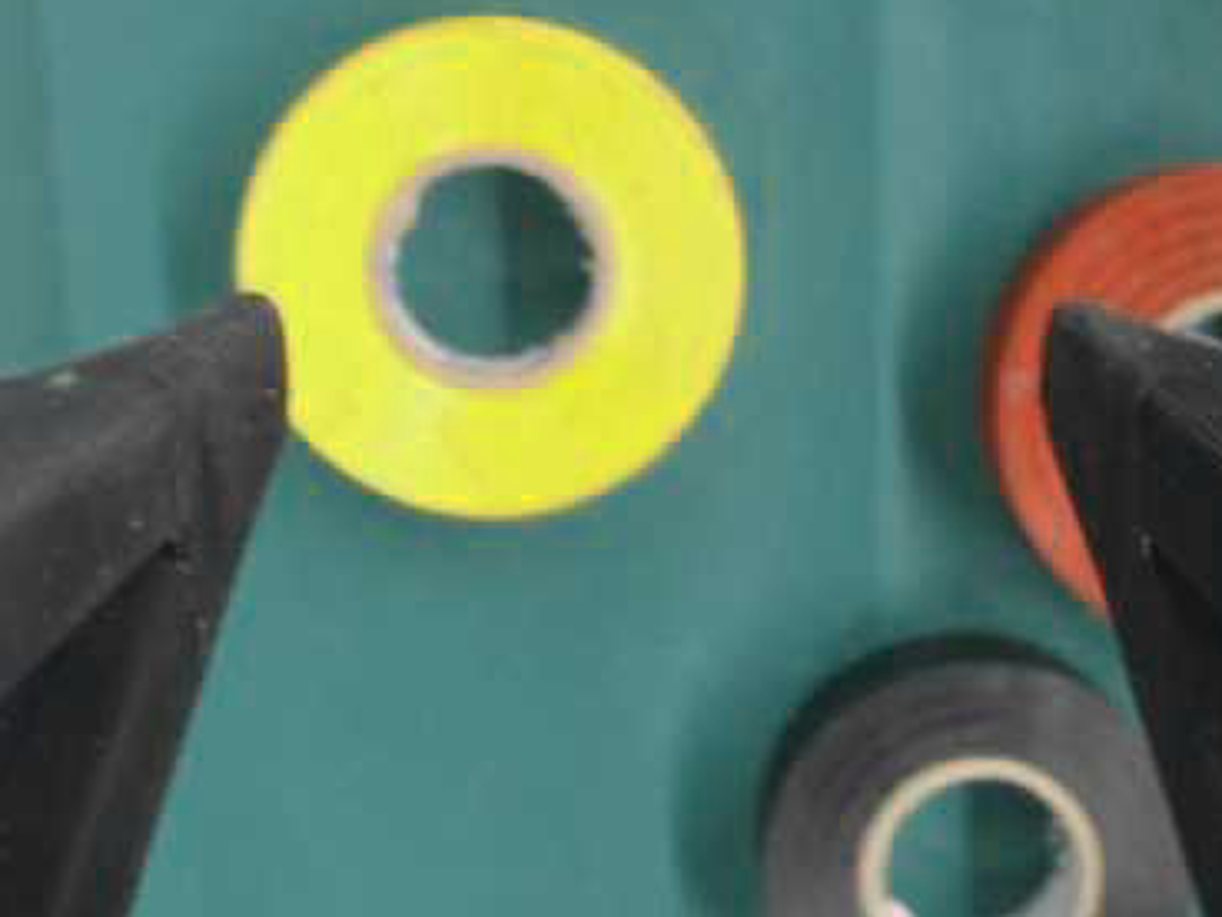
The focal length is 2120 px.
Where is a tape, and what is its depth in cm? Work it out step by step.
Position in the image: (456, 433)
Endpoints: (409, 30), (583, 497)
Size in the image = √((583 − 409)² + (497 − 30)²) = 498 px
Actual size ≈ 7.4 cm
Depth = focal length × actual size / size in the image = 2120 × 7.4 / 498 = 31.5 cm
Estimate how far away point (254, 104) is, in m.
0.328
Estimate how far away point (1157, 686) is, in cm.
14.5
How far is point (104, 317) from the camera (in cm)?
33.0
